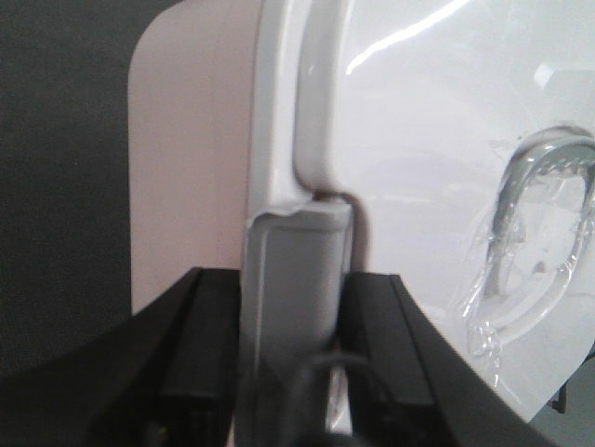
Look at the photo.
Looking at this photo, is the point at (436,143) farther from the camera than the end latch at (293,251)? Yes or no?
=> yes
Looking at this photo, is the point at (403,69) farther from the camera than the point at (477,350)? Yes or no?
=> no
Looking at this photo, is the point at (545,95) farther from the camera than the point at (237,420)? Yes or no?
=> yes
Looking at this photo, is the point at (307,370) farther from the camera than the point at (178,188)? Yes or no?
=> no
